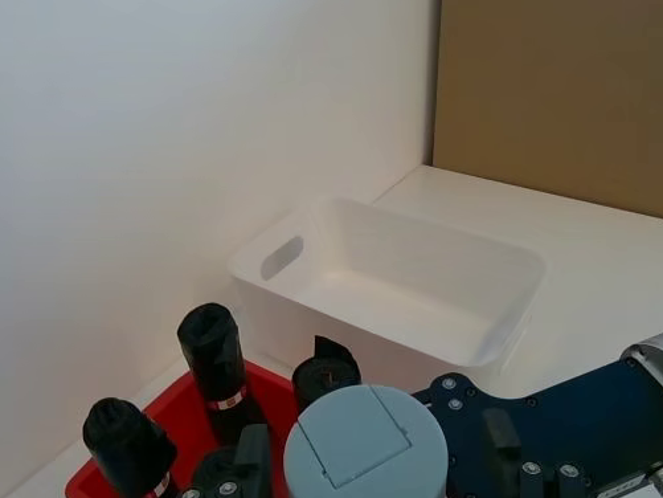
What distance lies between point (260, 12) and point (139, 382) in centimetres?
42.0

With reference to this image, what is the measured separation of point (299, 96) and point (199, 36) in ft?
0.568

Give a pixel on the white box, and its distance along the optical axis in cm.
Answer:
(392, 272), 66.8 cm

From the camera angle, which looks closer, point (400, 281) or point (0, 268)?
point (0, 268)

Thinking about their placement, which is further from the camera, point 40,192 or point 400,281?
point 400,281

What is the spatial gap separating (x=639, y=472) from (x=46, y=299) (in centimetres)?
45.3

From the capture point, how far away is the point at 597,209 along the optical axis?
837mm

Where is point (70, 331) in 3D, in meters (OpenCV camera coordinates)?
(-0.239, 0.076, 0.484)

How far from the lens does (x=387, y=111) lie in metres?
0.852

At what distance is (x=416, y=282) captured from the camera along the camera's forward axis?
65.3cm

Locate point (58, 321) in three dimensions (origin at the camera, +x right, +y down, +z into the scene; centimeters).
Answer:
(-24.2, 6.4, 47.1)

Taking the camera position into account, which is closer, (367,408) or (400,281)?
(367,408)

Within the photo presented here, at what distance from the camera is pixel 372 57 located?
30.34 inches

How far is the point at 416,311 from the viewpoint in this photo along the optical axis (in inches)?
25.35

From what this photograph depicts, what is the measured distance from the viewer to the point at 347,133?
0.773 metres

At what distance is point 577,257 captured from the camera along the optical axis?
730 millimetres

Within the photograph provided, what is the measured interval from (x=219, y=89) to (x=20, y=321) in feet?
0.945

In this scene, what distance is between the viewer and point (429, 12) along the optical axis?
0.878m
